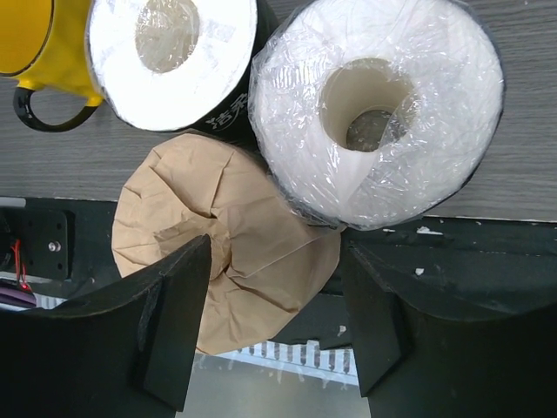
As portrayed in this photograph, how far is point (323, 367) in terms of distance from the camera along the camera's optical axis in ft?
0.854

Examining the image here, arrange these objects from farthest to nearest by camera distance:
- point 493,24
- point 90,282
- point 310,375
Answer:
point 90,282
point 310,375
point 493,24

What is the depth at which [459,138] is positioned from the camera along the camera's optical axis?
4.85 inches

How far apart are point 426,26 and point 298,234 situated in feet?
0.314

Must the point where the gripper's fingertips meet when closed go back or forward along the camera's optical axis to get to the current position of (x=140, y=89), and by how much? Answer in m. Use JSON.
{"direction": "forward", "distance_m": 0.026}

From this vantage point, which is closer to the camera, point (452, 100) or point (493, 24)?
point (452, 100)

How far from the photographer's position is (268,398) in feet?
0.913

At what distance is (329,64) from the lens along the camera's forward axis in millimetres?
138

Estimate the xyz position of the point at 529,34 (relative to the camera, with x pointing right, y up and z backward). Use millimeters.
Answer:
(154, 107, -208)

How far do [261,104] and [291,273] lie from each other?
73 millimetres

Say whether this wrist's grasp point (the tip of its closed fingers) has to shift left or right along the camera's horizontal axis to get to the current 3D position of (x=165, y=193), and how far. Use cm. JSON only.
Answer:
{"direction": "left", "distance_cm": 5.1}

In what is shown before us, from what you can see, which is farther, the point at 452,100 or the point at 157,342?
the point at 452,100

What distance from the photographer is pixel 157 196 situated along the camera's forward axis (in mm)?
162

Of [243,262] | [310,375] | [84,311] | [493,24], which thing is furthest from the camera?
[310,375]

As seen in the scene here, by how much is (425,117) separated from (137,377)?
0.123 metres

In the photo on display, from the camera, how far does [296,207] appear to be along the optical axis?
0.144m

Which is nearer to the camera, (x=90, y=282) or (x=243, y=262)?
(x=243, y=262)

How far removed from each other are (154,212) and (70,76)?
0.163 m

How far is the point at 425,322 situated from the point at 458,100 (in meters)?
0.093

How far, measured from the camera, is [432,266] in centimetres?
23.2

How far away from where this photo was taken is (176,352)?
0.103 metres

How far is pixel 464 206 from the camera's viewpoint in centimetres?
22.4

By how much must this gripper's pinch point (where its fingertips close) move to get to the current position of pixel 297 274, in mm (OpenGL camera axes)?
(10, -11, -1)

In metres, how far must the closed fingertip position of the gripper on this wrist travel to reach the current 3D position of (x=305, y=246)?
0.014

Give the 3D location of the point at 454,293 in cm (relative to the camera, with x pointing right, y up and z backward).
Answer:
(11.8, -5.8, -22.8)

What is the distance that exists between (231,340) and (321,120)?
10.6 centimetres

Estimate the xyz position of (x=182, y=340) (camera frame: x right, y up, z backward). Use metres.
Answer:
(-0.031, -0.043, -0.109)
